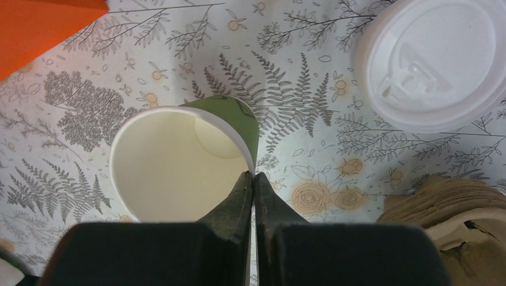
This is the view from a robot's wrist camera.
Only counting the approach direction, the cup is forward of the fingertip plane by 1.9 inches.
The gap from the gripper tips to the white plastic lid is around 5.7 inches.
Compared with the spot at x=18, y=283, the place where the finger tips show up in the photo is higher.
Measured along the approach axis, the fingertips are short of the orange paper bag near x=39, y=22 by 4.4 inches.
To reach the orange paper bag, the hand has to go left.
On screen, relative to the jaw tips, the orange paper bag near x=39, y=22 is higher.
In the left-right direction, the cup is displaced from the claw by 2.2 inches left.
